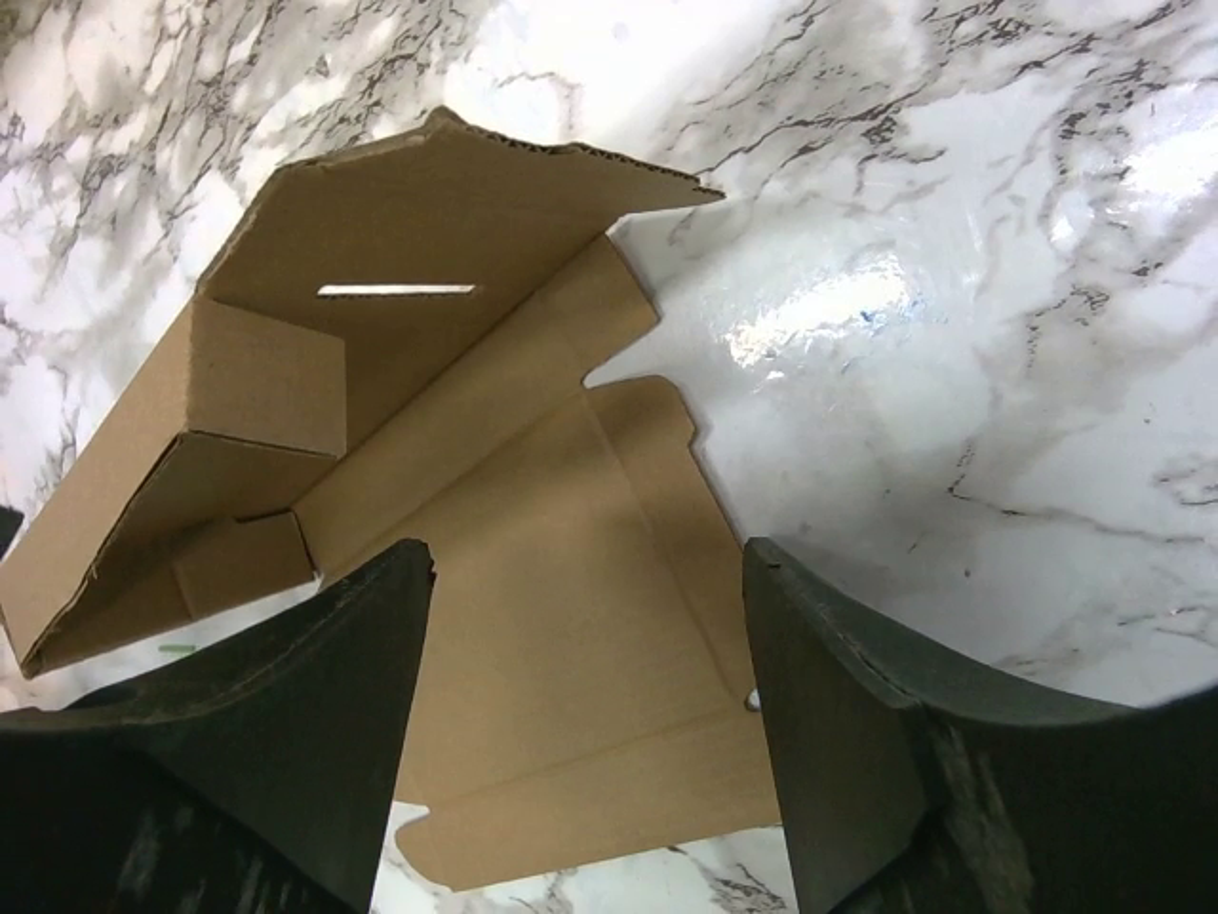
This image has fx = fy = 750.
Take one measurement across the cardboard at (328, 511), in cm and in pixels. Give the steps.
True size ~ 14.9 cm
Edges: (23, 541), (699, 475)
Apparent size = sqrt((699 - 23)**2 + (541 - 475)**2) = 679 px
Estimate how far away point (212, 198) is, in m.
0.246
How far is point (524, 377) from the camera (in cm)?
18.4
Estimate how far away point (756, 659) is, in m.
0.134
